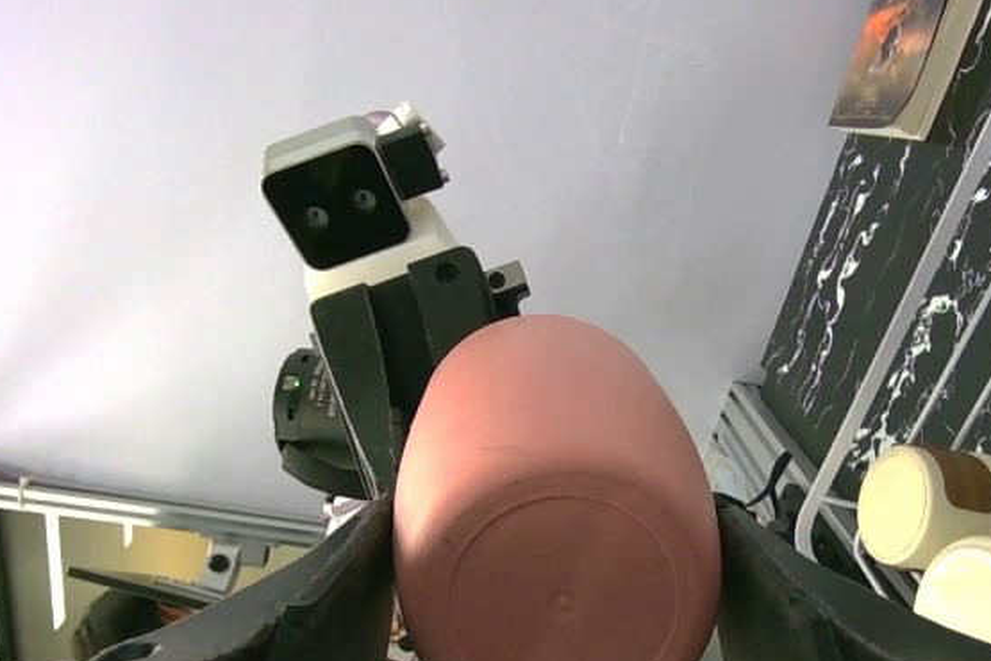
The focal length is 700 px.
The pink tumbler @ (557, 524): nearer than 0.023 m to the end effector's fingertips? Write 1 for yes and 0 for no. 0
